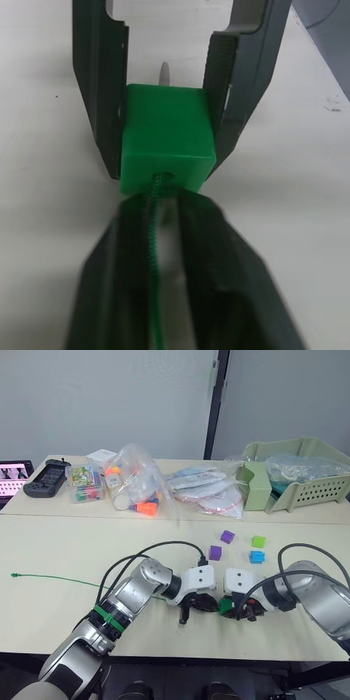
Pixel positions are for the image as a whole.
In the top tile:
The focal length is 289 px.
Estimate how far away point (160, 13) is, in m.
0.166
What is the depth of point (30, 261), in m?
0.094
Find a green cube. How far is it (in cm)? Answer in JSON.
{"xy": [168, 135], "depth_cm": 8.5}
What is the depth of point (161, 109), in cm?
8.9
